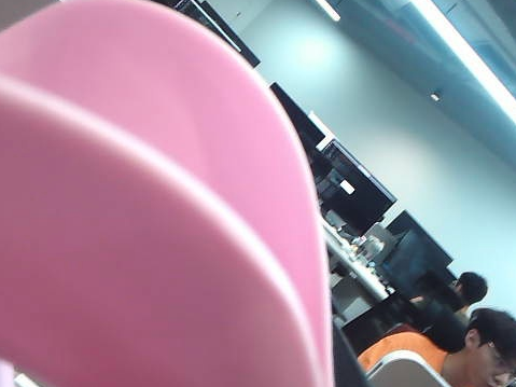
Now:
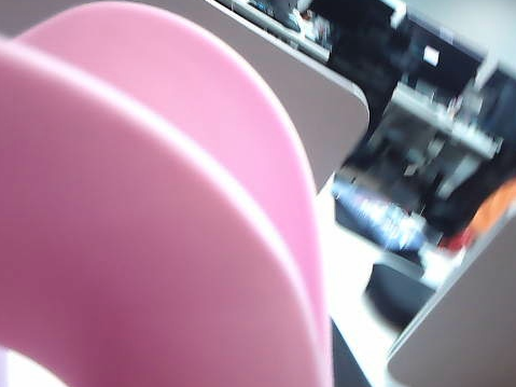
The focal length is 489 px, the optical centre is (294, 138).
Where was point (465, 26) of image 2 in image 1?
[383, 166]
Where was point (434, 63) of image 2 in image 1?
[350, 192]
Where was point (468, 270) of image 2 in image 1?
out of view
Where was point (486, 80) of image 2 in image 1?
[392, 220]
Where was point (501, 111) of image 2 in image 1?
[399, 256]
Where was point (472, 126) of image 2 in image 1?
[372, 262]
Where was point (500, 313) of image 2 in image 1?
out of view
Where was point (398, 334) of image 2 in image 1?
out of view
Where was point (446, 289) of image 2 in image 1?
out of view
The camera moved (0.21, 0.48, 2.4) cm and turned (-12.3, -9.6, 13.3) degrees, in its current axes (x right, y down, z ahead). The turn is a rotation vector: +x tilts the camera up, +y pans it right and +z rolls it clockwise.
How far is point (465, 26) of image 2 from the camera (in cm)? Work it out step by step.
Match in image 1: (383, 166)
Lens distortion: small
Without the rotation = (383, 166) rotated by (12.3, 9.6, -13.3) degrees = (465, 27)
Disparity in y = 27 - 26 = 1 px, too small to triangulate
Depth: about 458.8 cm
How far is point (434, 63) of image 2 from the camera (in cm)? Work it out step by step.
Match in image 1: (350, 192)
Lens distortion: small
Without the rotation = (350, 192) rotated by (12.3, 9.6, -13.3) degrees = (434, 63)
Disparity in x = 434 - 434 = 0 px, too small to triangulate
Depth: about 377.9 cm
